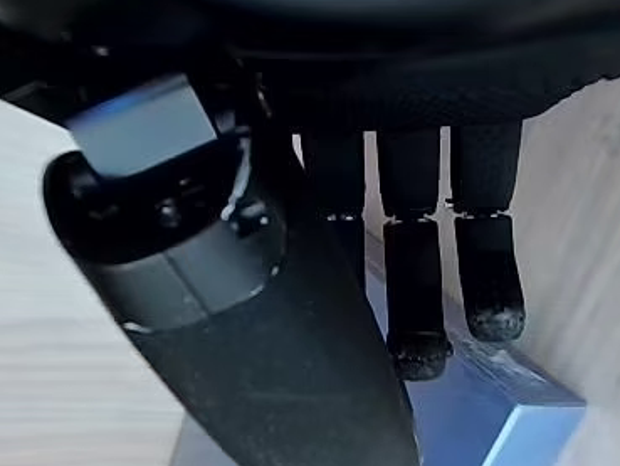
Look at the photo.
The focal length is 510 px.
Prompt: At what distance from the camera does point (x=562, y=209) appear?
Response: approx. 174 millimeters

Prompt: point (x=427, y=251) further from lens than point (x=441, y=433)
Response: no

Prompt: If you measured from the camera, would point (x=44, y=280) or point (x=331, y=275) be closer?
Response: point (x=331, y=275)

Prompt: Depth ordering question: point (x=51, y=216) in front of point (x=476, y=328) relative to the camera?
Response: yes

